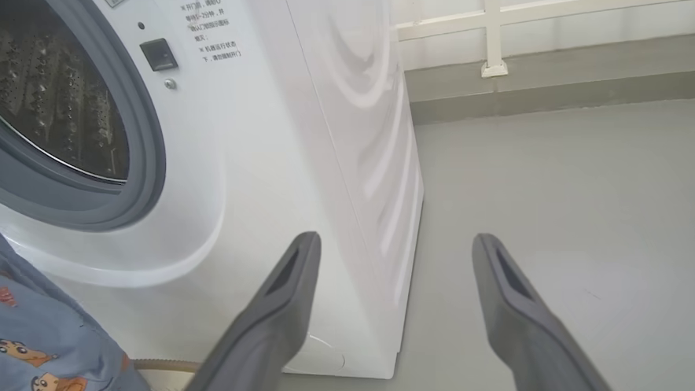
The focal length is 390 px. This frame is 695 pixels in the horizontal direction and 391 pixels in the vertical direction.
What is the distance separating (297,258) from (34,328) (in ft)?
1.239

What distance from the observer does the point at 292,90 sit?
0.296 m

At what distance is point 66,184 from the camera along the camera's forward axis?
0.510 meters

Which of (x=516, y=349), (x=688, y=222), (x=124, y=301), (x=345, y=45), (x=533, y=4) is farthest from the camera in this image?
(x=533, y=4)

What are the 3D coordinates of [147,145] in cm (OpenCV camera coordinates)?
(-17.8, -4.4, 36.4)

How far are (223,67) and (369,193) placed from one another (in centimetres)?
22.5

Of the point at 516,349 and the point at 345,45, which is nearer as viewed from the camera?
the point at 516,349

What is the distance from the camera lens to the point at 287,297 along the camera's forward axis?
0.270ft

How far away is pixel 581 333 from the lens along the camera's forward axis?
1.633 feet

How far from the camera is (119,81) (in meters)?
0.329

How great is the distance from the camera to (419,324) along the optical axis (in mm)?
587

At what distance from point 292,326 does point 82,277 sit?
1.783ft

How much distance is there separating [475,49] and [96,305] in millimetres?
1113

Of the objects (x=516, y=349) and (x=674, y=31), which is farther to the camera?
(x=674, y=31)

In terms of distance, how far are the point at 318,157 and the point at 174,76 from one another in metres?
0.125

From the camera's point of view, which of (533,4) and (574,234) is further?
(533,4)

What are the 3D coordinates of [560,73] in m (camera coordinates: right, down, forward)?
(0.574, -0.330, 1.005)

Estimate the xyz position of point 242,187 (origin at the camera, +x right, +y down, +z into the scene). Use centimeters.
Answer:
(-9.0, -0.6, 34.3)

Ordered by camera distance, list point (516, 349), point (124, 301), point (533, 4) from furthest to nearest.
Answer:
point (533, 4)
point (124, 301)
point (516, 349)

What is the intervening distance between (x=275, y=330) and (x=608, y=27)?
1.372 metres

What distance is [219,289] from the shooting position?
449 millimetres

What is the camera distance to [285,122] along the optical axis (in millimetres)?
294

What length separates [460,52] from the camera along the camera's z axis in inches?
46.20
